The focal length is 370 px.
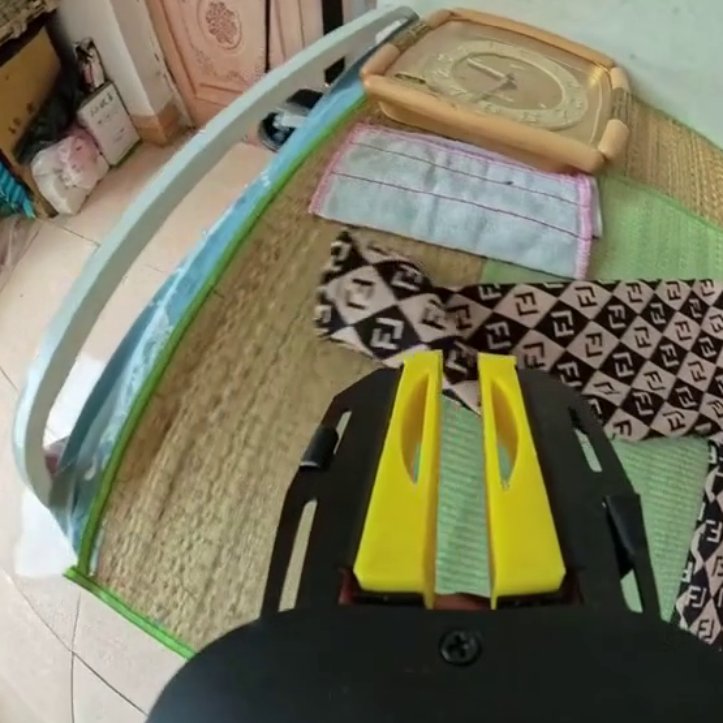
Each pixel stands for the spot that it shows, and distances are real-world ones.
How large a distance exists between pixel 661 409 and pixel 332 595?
1.210ft

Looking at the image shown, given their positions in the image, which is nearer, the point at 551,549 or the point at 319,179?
the point at 551,549

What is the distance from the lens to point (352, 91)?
0.467 metres

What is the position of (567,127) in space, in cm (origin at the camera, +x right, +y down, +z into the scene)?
(26.0, -33.0, 38.6)

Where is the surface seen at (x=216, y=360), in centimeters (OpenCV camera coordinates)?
(-14.1, -0.2, 34.9)

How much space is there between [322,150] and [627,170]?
434 mm

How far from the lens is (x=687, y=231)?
1.159ft

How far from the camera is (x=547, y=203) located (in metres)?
0.361

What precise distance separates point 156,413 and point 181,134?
1.470m

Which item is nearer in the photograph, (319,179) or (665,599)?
(665,599)

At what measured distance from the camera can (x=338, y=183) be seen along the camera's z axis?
1.295 feet

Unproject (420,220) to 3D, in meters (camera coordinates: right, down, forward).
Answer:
(0.057, -0.151, 0.373)

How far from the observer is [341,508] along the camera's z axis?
0.252 feet

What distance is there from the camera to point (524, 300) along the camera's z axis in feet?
1.055

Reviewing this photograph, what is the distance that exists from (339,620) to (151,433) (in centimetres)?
34.5

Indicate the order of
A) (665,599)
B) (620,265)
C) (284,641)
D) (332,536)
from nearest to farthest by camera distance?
1. (284,641)
2. (332,536)
3. (665,599)
4. (620,265)

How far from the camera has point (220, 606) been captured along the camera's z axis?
10.83 inches

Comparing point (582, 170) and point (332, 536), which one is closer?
point (332, 536)

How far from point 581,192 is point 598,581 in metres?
0.455

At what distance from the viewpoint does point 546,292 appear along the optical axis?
32.0cm

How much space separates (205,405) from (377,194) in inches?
10.97

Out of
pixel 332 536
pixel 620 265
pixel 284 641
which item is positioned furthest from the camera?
pixel 620 265

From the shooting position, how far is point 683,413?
26.7cm
